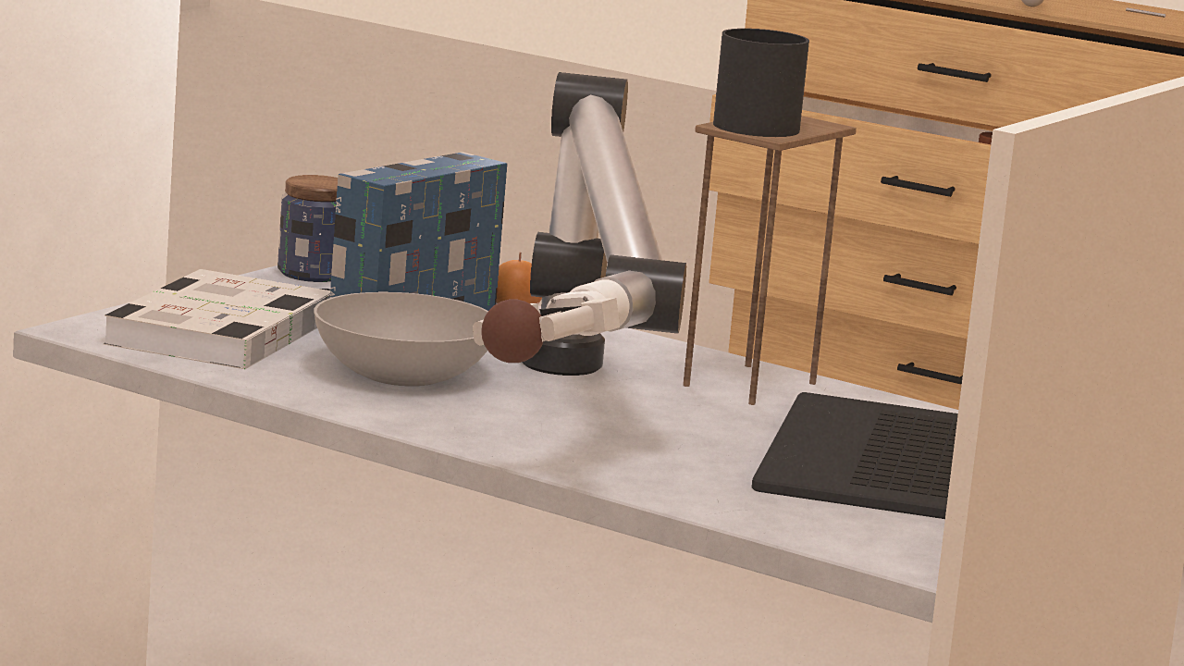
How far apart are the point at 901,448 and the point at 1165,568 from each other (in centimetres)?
30.3

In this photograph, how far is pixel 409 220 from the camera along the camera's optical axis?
10.628ft

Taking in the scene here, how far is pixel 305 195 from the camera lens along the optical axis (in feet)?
11.320

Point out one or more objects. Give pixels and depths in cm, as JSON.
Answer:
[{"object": "bowl", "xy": [404, 323], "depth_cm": 321.3}, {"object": "mug", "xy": [760, 82], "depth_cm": 307.3}]

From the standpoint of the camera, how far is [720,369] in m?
3.268

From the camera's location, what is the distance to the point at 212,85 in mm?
7798

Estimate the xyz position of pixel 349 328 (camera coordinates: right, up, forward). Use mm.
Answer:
(-253, 4, 3183)

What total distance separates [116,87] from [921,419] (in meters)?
1.101

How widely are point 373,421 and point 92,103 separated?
31.42 inches

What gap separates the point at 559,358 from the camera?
3.184 m

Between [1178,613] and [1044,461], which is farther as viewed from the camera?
[1178,613]

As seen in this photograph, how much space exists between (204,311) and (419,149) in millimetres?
4085

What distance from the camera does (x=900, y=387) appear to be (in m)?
4.828

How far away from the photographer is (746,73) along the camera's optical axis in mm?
3074

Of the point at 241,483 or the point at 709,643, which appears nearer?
the point at 709,643

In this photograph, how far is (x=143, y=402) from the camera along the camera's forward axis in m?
3.787

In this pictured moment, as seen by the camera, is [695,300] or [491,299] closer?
[695,300]

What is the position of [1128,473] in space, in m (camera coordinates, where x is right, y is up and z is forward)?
(0.511, -0.133, 2.910)
